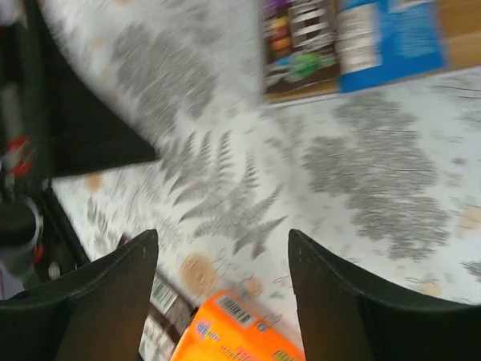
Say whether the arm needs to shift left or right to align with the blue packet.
right

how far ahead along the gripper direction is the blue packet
approximately 138 mm

